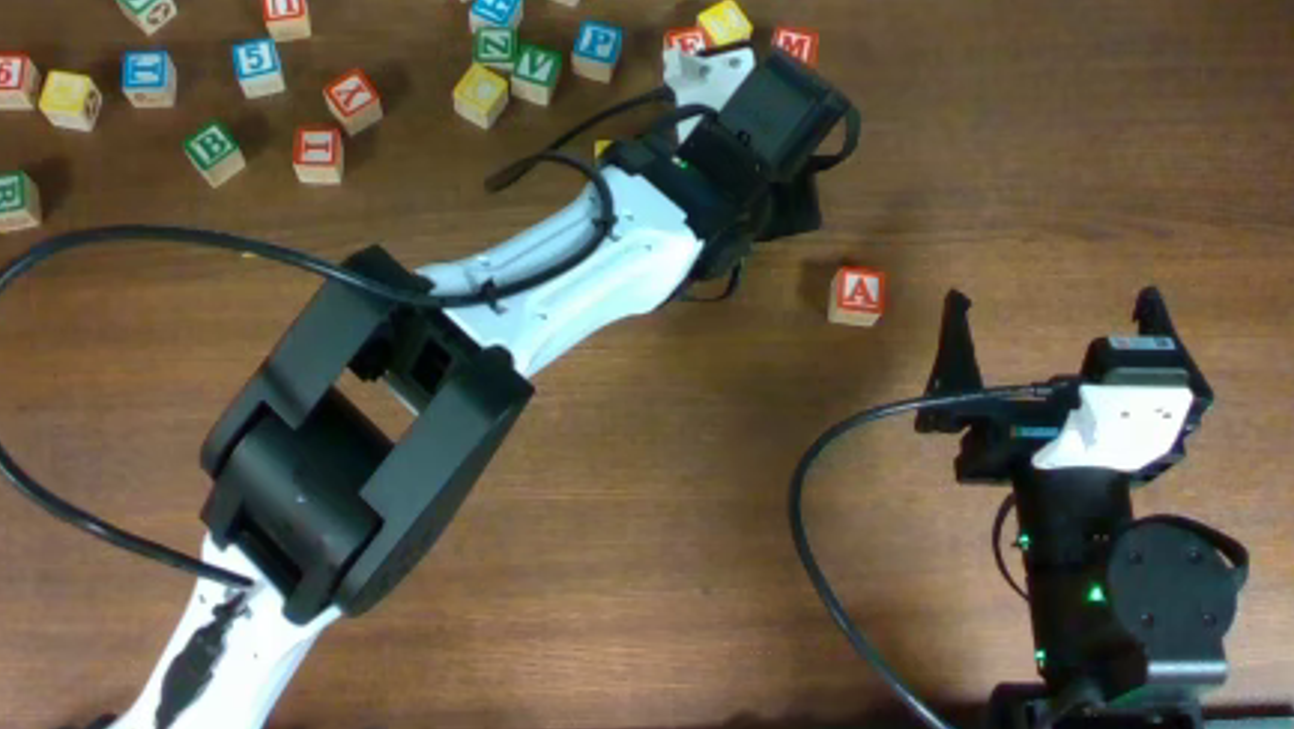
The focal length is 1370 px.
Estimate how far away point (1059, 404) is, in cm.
70.8
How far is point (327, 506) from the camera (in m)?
0.531
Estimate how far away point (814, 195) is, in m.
0.852
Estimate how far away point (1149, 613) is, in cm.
59.4
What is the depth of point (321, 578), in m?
0.535
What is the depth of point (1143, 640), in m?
0.592
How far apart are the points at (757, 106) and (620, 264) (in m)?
0.163
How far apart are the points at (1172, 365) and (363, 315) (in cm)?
45.2
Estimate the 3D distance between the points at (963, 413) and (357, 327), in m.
0.357
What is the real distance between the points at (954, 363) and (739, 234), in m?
0.138
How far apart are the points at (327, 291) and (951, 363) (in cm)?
36.2
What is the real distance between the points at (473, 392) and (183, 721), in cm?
23.9
